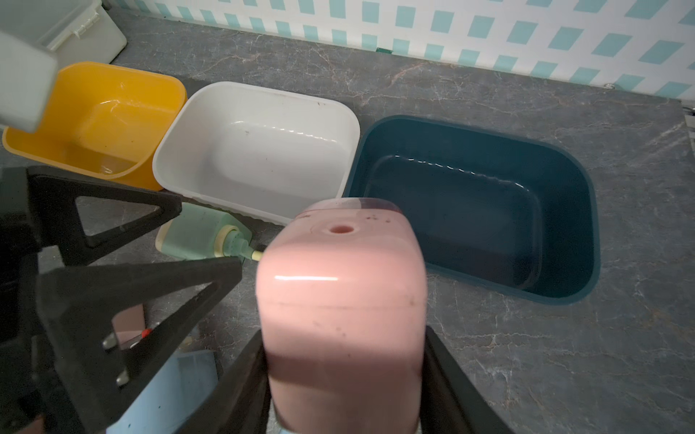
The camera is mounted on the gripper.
Q: Tell me whether the dark blue tub at pixel column 571, row 225 is closer to the camera than point column 354, row 89.
A: Yep.
Q: Point column 295, row 170 is less than 0.17 metres from camera, true?
A: Nope.
Q: i need the depth for point column 315, row 126
Roughly is fine. Reply in plain English.
A: 0.37 metres.
